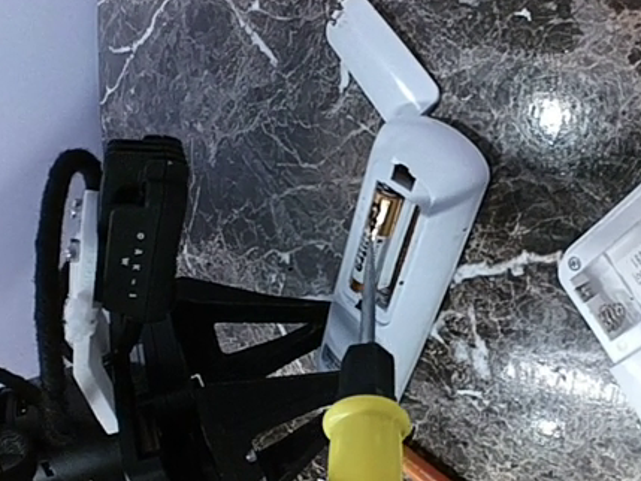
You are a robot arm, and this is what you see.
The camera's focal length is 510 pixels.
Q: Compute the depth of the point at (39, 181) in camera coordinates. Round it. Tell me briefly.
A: Estimated at 54 centimetres.
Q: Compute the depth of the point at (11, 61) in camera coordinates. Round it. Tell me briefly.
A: Estimated at 51 centimetres.
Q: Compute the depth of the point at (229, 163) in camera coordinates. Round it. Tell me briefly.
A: Estimated at 31 centimetres.
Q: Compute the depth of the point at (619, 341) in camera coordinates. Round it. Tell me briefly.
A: Estimated at 12 centimetres.
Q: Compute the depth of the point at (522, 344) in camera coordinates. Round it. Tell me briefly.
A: Estimated at 16 centimetres.
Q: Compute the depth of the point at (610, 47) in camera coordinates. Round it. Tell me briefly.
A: Estimated at 12 centimetres.
